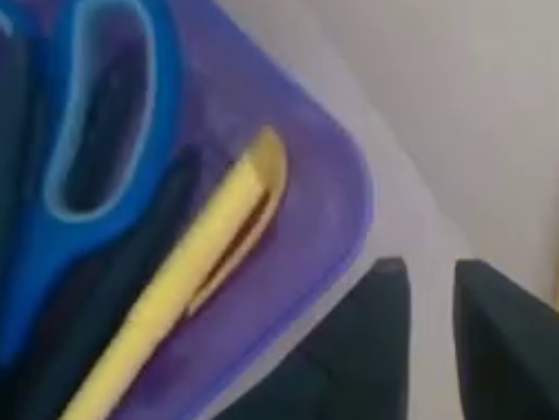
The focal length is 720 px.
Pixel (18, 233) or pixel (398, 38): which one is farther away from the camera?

pixel (398, 38)

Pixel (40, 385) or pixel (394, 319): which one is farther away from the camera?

pixel (40, 385)

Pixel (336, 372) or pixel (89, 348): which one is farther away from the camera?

pixel (89, 348)

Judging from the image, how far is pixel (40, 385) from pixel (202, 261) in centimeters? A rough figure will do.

approximately 5 cm

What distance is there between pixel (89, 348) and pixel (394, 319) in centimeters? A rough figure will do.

approximately 11 cm

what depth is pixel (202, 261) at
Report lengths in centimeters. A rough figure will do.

approximately 18 cm

